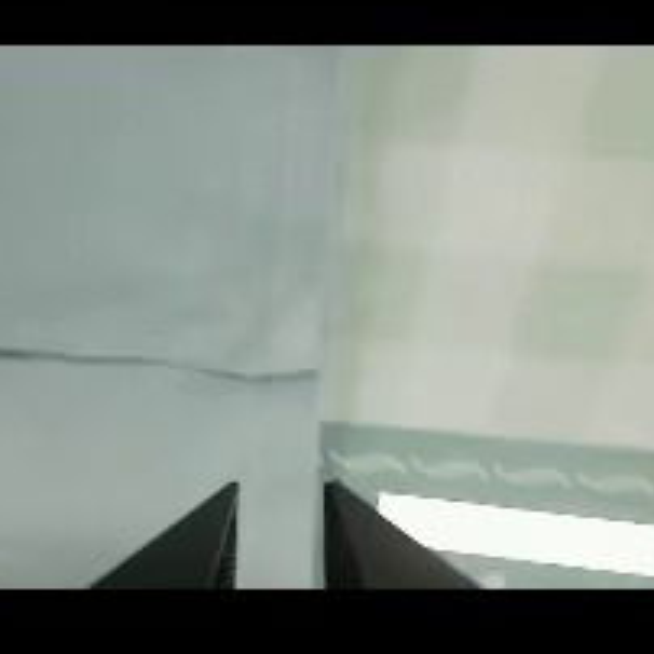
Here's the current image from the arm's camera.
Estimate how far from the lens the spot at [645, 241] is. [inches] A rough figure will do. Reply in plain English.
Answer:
The spot at [645, 241] has a depth from the camera of 11 inches.
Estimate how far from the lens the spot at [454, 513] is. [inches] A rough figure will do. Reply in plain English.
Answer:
The spot at [454, 513] has a depth from the camera of 13 inches.
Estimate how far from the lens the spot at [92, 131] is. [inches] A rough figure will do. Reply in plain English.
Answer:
The spot at [92, 131] has a depth from the camera of 11 inches.
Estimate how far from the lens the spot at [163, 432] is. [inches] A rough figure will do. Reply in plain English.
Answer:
The spot at [163, 432] has a depth from the camera of 13 inches.
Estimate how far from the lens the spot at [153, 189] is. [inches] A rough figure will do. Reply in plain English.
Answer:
The spot at [153, 189] has a depth from the camera of 11 inches.
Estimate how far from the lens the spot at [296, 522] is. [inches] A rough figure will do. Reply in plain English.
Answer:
The spot at [296, 522] has a depth from the camera of 14 inches.
